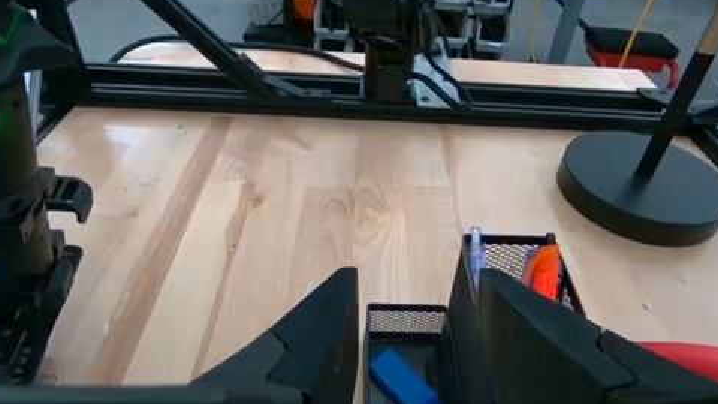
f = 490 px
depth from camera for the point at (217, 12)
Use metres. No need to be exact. Roughly 2.94 m from the viewpoint.
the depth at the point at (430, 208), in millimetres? About 442 mm.
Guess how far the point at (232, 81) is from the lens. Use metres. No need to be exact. Its depth is about 0.57 m.
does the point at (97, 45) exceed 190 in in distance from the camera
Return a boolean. false
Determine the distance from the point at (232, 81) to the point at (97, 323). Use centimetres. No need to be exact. Close to 33 cm.
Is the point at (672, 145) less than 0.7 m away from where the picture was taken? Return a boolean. true
